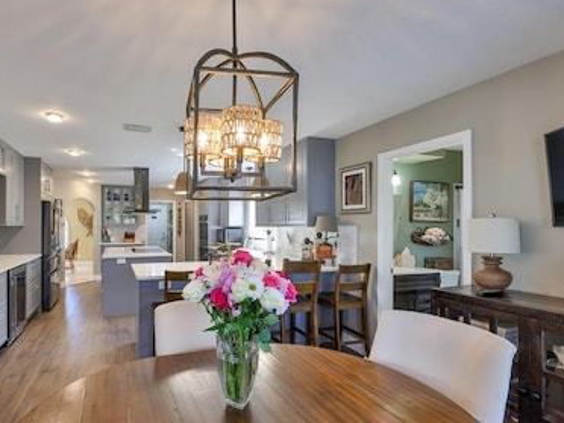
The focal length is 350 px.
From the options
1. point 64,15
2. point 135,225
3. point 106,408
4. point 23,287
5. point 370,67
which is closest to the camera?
point 106,408

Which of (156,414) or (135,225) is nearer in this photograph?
(156,414)

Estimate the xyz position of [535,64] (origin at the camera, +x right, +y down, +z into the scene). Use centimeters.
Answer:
(157, -95, 270)

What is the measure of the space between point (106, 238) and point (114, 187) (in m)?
1.29

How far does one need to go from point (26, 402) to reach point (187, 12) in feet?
9.75

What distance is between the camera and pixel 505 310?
7.66 ft

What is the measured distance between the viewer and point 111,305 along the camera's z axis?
472 centimetres

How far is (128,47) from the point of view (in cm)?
200

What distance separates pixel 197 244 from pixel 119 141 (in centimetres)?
420

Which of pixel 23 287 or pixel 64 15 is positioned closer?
pixel 64 15

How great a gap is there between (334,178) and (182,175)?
1.92 m

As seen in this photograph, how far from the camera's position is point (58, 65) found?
2127 millimetres

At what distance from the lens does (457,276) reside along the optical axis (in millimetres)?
4687

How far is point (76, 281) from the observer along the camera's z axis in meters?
7.38

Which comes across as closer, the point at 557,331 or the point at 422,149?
the point at 557,331

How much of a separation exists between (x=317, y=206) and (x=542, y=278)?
2.26m

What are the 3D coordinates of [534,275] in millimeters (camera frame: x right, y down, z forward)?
(1558, 412, 2694)

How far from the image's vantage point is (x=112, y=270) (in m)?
4.77

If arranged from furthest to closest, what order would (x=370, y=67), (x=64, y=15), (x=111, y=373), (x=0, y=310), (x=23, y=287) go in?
(x=23, y=287) → (x=0, y=310) → (x=370, y=67) → (x=64, y=15) → (x=111, y=373)

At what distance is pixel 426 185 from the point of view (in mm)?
5320

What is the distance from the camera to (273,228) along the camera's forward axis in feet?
18.7

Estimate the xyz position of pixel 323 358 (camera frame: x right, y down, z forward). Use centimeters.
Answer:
(16, 67, 168)

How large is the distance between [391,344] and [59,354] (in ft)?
11.0
